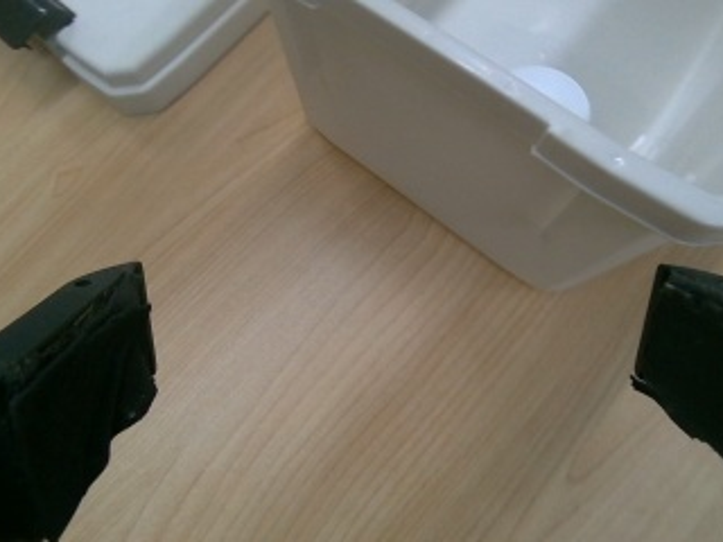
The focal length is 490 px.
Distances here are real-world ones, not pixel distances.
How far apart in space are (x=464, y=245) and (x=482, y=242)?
1.9 cm

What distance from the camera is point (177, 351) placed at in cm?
23.0

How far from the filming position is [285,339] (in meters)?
0.229

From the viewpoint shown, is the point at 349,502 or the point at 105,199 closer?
the point at 349,502

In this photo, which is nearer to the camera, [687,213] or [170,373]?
[687,213]

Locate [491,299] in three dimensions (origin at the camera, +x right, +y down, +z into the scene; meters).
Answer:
(0.060, 0.013, 0.229)

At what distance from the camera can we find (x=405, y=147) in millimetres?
189

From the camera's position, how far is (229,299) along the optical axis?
0.235 meters

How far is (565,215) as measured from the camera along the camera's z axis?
14.9cm

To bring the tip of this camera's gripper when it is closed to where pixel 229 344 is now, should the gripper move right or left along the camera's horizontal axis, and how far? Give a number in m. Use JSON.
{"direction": "left", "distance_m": 0.068}

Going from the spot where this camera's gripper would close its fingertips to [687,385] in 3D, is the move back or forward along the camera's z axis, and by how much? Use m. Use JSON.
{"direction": "back", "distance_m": 0.031}

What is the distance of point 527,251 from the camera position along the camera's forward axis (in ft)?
0.630

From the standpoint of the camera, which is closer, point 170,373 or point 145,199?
point 170,373

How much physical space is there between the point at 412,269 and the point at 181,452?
0.135m

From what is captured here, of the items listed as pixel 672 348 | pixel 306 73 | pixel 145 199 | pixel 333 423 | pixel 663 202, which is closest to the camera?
pixel 672 348

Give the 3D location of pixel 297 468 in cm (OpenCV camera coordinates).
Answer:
(-2.9, 8.7, 21.5)

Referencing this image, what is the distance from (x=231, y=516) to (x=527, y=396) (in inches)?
5.51

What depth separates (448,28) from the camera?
0.868 feet

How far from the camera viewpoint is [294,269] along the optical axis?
0.237 metres

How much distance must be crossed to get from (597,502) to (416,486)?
0.075m

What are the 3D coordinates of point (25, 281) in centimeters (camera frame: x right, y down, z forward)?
(-17.2, 0.5, 24.3)

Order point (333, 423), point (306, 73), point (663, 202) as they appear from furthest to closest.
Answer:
point (333, 423) → point (306, 73) → point (663, 202)

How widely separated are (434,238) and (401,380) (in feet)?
0.227

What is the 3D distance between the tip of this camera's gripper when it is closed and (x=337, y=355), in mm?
118

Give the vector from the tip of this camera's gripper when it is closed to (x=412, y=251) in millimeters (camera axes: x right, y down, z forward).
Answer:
(19, -17, 123)

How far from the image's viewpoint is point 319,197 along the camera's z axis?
246 millimetres

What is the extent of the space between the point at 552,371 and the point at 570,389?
0.011 meters
